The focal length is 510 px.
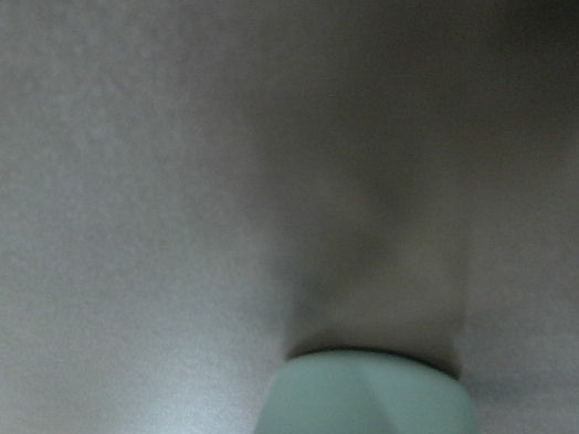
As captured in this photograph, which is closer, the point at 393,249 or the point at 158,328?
the point at 393,249

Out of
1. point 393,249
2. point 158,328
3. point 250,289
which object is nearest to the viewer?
point 393,249

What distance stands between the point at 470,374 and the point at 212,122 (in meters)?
0.108

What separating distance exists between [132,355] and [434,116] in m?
0.143

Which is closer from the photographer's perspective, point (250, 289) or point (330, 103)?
point (330, 103)

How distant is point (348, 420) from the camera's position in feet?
0.395

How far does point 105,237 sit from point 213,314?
39mm

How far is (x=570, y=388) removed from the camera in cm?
14.1

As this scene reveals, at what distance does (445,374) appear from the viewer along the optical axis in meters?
0.142

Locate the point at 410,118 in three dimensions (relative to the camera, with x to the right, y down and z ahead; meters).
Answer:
(0.017, -0.014, 0.071)

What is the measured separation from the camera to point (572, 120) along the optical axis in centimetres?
6.7

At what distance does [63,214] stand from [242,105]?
0.052m

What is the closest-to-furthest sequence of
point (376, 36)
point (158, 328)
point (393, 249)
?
point (376, 36), point (393, 249), point (158, 328)

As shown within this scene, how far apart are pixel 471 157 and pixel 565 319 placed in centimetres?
5.5

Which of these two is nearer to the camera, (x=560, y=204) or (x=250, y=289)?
(x=560, y=204)

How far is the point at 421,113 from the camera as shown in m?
0.069

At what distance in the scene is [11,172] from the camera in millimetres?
93

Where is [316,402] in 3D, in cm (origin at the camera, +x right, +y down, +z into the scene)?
(0.7, 4.5, 12.5)

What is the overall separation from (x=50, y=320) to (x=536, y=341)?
137mm

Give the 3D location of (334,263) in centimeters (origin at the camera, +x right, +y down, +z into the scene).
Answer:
(0.9, 0.9, 10.4)

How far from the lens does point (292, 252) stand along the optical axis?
10.2 cm

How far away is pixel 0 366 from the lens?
0.717 feet

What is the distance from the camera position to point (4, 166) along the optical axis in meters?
0.092
